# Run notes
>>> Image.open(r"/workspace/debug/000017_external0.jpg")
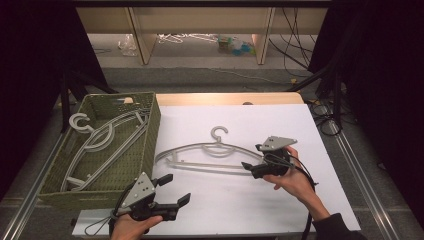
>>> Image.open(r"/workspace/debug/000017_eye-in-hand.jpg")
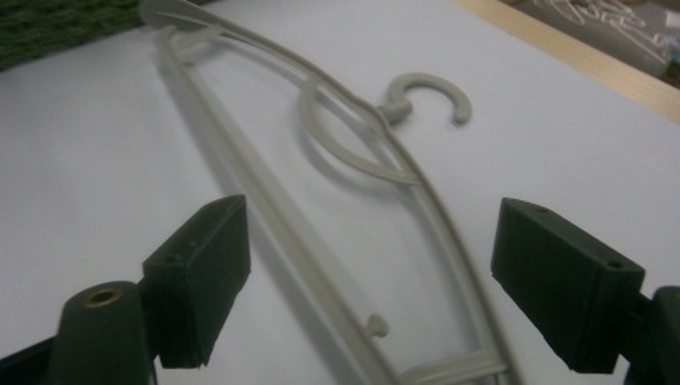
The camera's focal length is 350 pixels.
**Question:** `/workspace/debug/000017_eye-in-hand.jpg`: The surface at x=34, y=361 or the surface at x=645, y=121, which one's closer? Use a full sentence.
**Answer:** The nearer to the camera, of the surface at x=645, y=121 and the surface at x=34, y=361, is the surface at x=34, y=361.

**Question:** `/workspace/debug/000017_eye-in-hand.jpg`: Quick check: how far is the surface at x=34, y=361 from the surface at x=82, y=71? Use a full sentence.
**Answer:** From the surface at x=34, y=361 to the surface at x=82, y=71 it is 28.9 centimetres.

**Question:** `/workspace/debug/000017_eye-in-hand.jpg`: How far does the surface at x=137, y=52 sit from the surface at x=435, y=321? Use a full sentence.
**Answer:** The real-world distance between the surface at x=435, y=321 and the surface at x=137, y=52 is approximately 30.5 centimetres.

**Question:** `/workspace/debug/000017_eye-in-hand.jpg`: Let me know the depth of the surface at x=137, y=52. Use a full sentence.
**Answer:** The surface at x=137, y=52 has a depth from the camera of 28.8 centimetres.

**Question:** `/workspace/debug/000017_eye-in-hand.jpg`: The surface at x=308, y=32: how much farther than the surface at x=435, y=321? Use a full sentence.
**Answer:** Relative to the surface at x=435, y=321, the surface at x=308, y=32 is further back by 14.6 centimetres.

